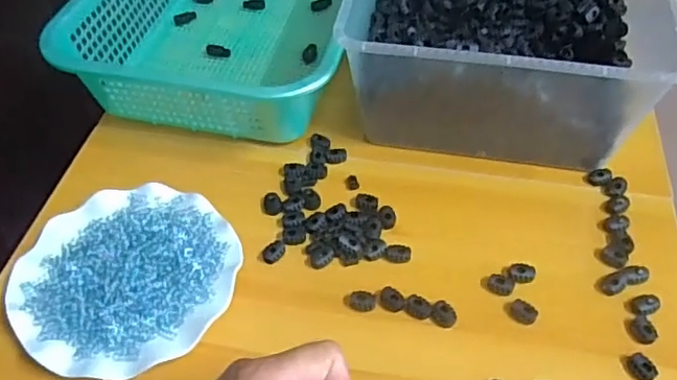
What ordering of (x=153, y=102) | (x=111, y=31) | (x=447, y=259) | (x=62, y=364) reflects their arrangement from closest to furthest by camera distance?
(x=62, y=364)
(x=447, y=259)
(x=153, y=102)
(x=111, y=31)

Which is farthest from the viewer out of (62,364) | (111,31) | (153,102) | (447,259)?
(111,31)

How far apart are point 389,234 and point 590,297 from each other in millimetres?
179

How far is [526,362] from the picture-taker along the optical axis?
0.468 m

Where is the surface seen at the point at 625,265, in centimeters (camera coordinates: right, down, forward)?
(25.1, 6.6, 51.9)

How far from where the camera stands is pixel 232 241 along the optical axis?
521mm

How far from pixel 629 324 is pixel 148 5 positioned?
0.634 metres

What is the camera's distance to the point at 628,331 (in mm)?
484

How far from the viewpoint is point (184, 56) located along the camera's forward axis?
70.3cm

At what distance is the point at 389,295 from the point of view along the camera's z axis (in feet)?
1.650

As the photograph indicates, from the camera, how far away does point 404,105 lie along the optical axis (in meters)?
0.584

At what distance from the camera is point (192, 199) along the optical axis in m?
0.550

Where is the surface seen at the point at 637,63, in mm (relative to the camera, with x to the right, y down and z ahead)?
(292, -124, 579)

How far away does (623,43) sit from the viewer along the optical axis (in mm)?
602

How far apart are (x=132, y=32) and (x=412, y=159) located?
37.1 cm

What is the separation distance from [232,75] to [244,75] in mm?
15

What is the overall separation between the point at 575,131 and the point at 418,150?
15.3 cm

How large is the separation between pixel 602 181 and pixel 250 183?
0.344m

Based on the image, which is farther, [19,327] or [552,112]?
[552,112]

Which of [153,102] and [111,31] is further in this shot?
[111,31]

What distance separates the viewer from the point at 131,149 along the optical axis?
2.049 feet

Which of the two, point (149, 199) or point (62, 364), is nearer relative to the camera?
point (62, 364)

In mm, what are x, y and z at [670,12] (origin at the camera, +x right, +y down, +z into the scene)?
(293, -157, 524)
